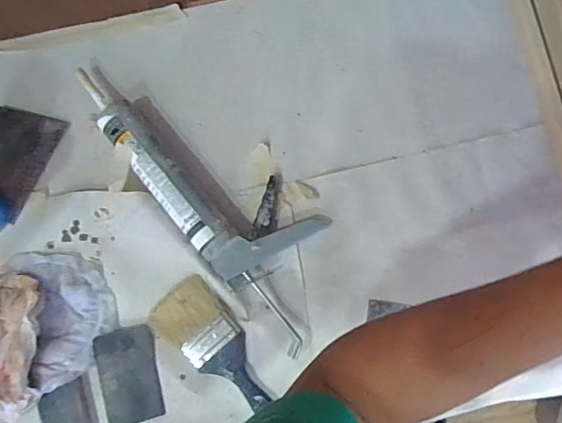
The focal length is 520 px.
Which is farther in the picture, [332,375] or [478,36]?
[478,36]

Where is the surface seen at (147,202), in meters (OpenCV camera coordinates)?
(-0.175, -0.011, 0.682)

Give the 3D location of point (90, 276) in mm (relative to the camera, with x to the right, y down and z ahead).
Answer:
(-263, 89, 716)

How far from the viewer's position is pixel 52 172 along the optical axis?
2.452ft

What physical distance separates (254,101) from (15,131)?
0.35 meters

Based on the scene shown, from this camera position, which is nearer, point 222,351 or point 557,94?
point 557,94

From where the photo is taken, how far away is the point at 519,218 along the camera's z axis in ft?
2.29

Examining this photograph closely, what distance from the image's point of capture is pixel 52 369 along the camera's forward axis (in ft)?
2.21

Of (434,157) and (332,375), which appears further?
(434,157)

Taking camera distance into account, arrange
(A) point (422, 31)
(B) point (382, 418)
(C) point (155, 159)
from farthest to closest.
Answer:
(A) point (422, 31), (C) point (155, 159), (B) point (382, 418)

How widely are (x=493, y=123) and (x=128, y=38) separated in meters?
0.55

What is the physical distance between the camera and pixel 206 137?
0.72 metres

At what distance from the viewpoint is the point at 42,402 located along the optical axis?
0.68 meters

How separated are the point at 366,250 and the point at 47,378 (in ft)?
1.47

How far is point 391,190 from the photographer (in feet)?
2.32

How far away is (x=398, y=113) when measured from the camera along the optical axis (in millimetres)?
723

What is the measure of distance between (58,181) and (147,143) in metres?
0.17

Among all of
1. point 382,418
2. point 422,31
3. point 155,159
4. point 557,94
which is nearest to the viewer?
point 382,418

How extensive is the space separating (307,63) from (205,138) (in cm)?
17.6

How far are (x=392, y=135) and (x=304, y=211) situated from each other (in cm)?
16.0

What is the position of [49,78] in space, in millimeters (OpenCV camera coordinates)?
(-329, -189, 739)

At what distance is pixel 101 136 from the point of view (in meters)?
0.71

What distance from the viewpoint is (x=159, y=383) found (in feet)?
2.25
